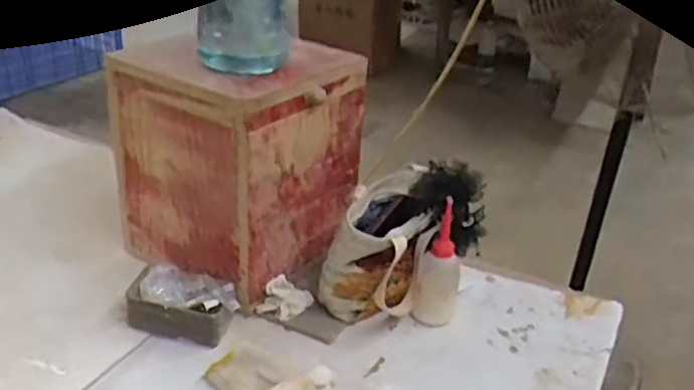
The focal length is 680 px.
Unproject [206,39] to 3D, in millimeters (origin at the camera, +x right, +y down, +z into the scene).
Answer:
(-171, -189, 834)

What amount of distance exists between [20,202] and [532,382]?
0.880 m

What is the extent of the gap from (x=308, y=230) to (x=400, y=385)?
0.902ft

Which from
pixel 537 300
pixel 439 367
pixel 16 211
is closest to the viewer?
pixel 439 367

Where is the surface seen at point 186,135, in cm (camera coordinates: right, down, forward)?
(-20.1, -7.5, 85.9)

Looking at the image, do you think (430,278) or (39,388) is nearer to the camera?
(39,388)

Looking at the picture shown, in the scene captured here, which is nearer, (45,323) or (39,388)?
(39,388)

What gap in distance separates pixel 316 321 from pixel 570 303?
36.3cm

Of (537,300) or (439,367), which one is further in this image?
(537,300)

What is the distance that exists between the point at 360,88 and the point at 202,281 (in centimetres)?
33.6

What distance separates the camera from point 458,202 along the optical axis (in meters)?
0.914

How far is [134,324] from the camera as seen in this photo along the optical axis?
0.880 m

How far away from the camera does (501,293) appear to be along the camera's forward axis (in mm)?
1004

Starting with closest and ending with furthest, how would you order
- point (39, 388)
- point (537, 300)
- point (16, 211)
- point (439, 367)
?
point (39, 388)
point (439, 367)
point (537, 300)
point (16, 211)

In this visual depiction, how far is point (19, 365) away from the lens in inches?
32.29

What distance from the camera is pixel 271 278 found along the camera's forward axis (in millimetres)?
918

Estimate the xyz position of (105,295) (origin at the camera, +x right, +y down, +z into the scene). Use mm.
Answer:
(-342, 142, 969)

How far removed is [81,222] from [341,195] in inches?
18.12

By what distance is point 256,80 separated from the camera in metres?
0.829

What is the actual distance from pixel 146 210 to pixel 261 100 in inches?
11.14

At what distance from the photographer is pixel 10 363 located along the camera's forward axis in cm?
82.3

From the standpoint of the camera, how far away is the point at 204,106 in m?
0.829

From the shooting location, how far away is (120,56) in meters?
0.895
